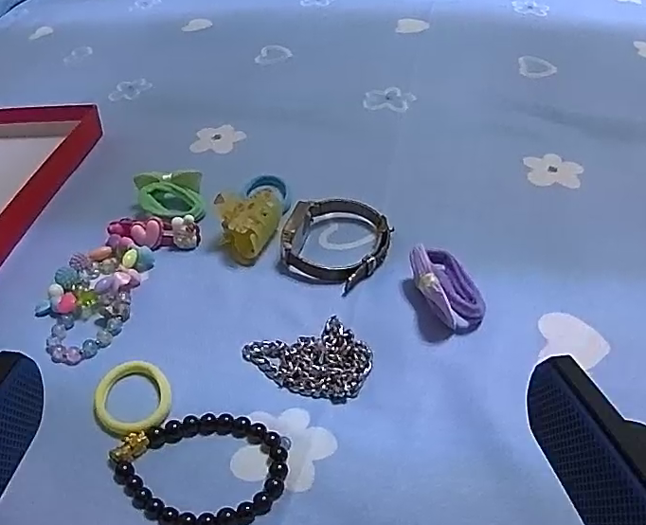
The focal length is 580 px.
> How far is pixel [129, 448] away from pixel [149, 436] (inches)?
~0.4 inches
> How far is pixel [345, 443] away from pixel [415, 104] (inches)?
~11.5 inches
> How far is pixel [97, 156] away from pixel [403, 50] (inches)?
~11.5 inches
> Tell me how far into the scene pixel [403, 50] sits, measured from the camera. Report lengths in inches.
~20.2 inches
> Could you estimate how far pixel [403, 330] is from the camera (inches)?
~11.0 inches
